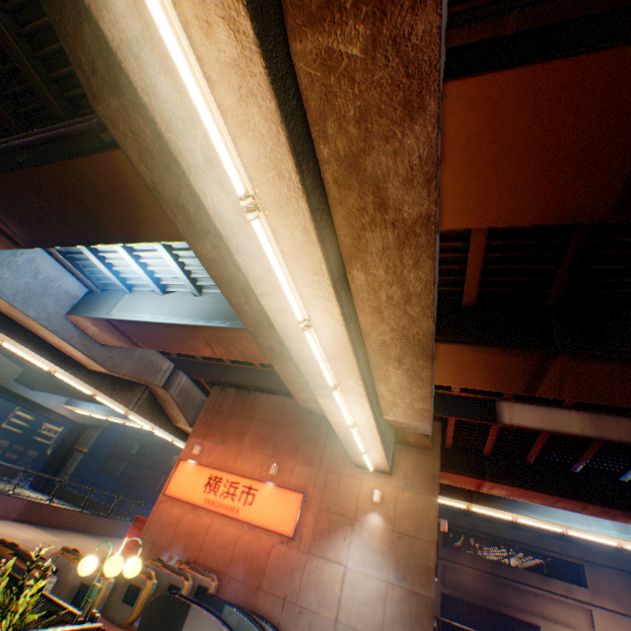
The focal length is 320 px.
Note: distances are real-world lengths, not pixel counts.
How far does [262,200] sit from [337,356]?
3.61 m

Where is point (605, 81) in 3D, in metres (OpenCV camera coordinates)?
(3.08, -2.48, 3.34)

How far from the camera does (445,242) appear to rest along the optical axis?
23.5 feet

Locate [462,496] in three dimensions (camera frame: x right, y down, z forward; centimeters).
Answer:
(901, 1106, 1928)

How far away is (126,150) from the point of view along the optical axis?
4.67m

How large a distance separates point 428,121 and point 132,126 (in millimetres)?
3878

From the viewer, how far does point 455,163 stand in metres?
4.37

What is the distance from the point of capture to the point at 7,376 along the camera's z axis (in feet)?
93.8

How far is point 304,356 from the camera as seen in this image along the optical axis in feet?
22.7

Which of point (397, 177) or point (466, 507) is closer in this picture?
point (397, 177)

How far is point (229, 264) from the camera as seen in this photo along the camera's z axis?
6.12 m

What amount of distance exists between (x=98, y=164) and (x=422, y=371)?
7982 mm

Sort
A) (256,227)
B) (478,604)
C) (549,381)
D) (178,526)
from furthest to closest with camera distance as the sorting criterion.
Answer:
(478,604) → (178,526) → (549,381) → (256,227)

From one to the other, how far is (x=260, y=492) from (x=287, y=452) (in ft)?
6.48

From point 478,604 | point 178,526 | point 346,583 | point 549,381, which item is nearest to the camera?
point 549,381

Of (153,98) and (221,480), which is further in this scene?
(221,480)

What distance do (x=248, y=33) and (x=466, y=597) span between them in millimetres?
39559

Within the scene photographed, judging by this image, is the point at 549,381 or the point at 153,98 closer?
the point at 153,98

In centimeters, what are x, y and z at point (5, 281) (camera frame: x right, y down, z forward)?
(-1080, -119, 1099)

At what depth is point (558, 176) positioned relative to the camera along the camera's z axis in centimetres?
416

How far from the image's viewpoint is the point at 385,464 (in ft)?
39.4

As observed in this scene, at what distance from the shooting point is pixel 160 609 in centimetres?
842

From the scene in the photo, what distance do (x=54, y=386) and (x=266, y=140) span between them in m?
33.3
